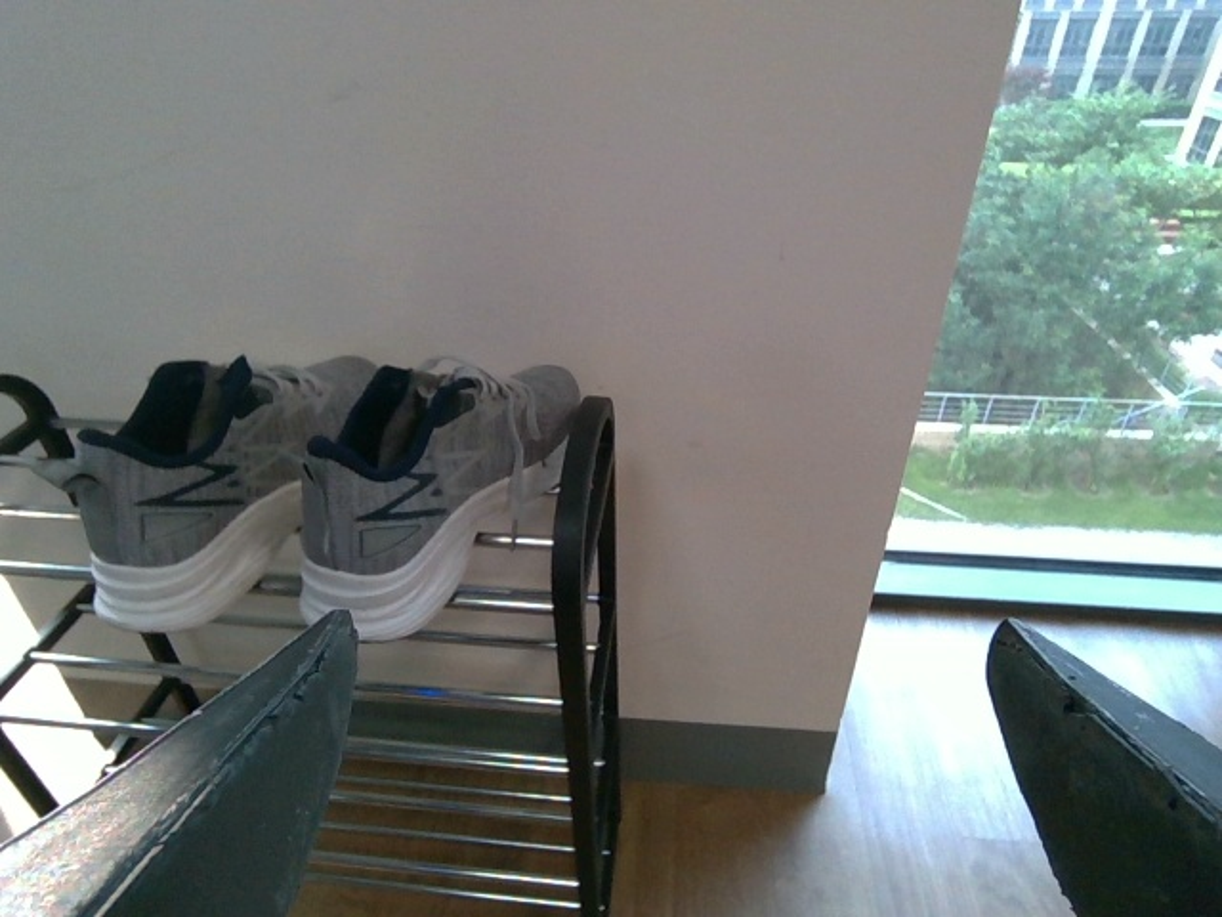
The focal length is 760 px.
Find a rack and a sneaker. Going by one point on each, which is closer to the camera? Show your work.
Rack: pixel (478, 793), depth ~ 85.7 cm
Sneaker: pixel (443, 449), depth ~ 41.8 cm
Depths: 41.8 < 85.7
Closer: sneaker
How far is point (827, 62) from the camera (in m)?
0.46
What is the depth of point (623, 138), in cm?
49.6
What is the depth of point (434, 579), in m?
0.42
